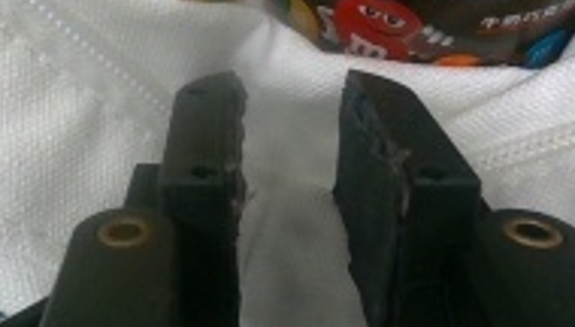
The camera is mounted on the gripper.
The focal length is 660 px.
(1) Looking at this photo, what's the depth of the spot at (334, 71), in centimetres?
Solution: 10.8 centimetres
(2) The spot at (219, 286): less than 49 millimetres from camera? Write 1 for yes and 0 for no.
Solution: 0
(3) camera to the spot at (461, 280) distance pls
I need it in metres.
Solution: 0.070 metres
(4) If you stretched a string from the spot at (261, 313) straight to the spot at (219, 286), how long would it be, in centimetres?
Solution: 2.8 centimetres
